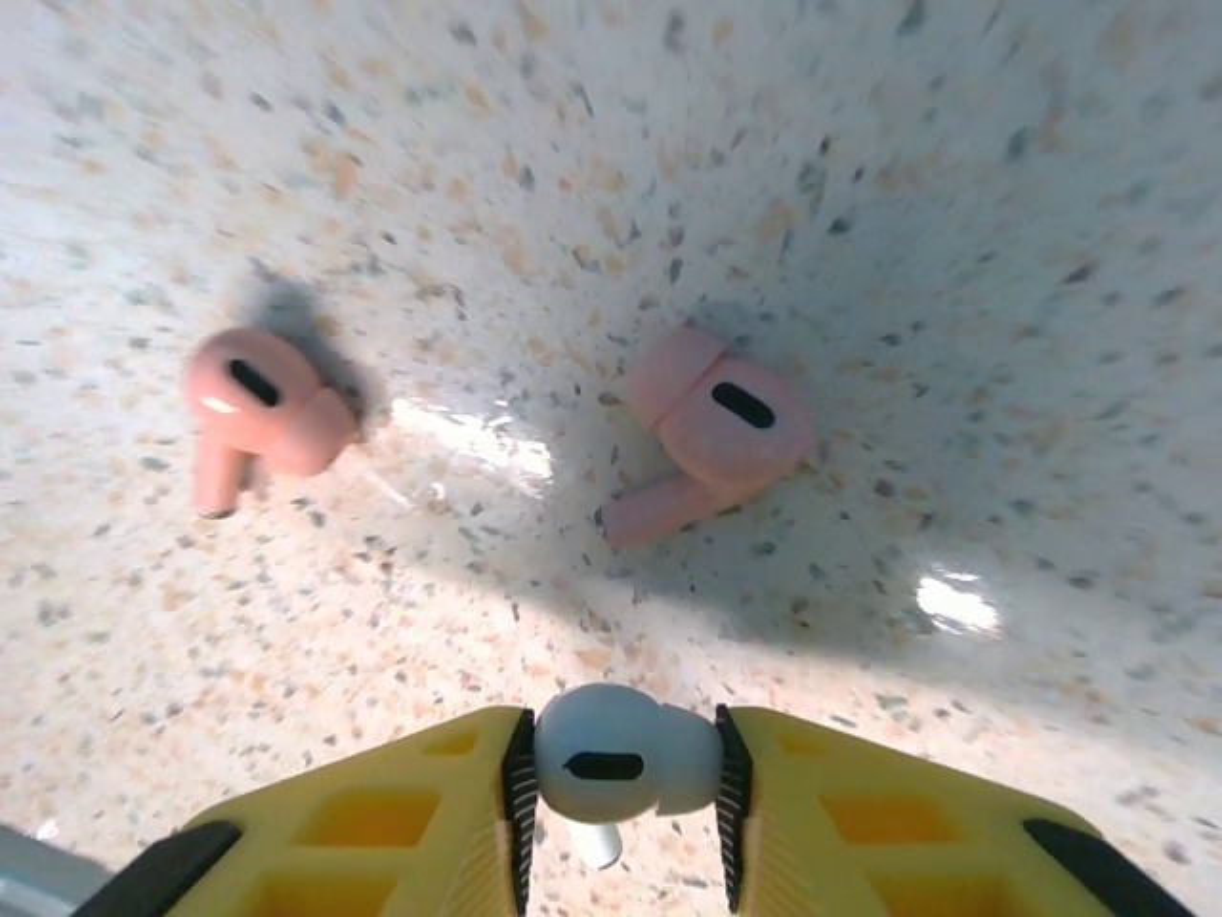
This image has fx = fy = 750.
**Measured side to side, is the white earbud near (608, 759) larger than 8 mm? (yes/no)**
yes

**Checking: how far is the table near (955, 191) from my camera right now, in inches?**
The depth is 3.1 in.

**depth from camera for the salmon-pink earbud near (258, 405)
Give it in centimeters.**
It's 9.5 cm away.

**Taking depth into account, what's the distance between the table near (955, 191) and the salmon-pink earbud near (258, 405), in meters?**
approx 0.087 m

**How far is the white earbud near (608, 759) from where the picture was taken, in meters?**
Around 0.083 m.

